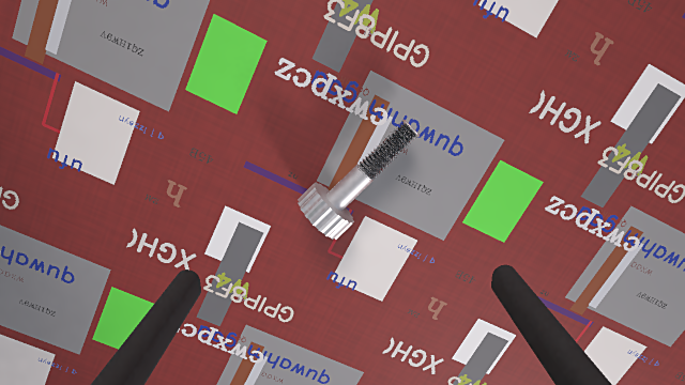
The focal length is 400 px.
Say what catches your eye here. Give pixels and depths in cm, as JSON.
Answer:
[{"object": "bolt", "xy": [334, 201], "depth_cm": 26.5}]

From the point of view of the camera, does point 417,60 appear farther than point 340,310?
No

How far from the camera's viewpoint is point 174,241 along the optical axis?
11.80 inches

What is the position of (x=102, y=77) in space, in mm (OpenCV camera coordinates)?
(-161, -77, 266)

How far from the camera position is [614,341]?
0.33m

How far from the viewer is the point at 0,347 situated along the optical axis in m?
0.32

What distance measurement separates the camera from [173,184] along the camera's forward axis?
0.943 feet

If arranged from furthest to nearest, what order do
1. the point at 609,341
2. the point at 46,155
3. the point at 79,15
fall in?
1. the point at 609,341
2. the point at 46,155
3. the point at 79,15

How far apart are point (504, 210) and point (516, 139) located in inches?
2.07

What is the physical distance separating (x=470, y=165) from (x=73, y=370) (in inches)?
14.17

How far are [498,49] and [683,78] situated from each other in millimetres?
130

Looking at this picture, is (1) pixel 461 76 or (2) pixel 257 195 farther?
(2) pixel 257 195

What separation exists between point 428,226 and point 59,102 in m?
0.27

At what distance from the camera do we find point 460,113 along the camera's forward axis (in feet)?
0.91

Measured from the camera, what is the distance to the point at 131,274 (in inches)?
12.08

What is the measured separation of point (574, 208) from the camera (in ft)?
0.97

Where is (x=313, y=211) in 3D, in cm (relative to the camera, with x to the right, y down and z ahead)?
(-1.9, 1.2, 25.7)

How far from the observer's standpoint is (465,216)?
29.7cm
